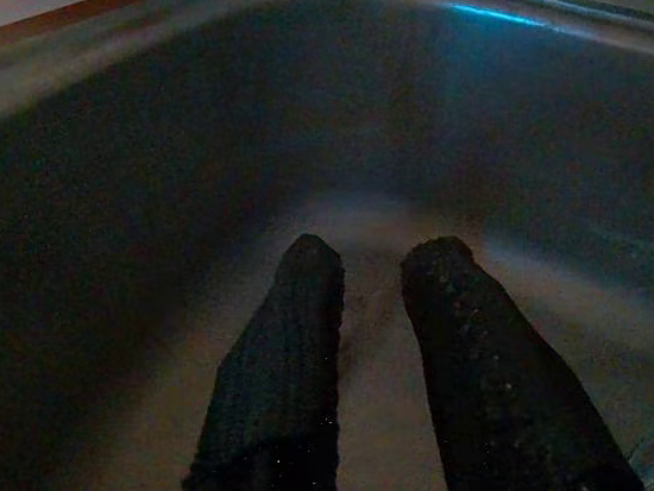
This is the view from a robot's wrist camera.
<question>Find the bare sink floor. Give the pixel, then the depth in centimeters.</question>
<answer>(372, 216), 32.8 cm</answer>
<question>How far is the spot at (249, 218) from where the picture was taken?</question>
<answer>Approximately 29.5 cm.</answer>
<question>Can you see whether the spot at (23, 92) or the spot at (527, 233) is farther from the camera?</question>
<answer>The spot at (527, 233).</answer>
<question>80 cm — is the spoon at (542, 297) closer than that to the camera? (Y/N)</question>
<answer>I can't see the spoon here.</answer>
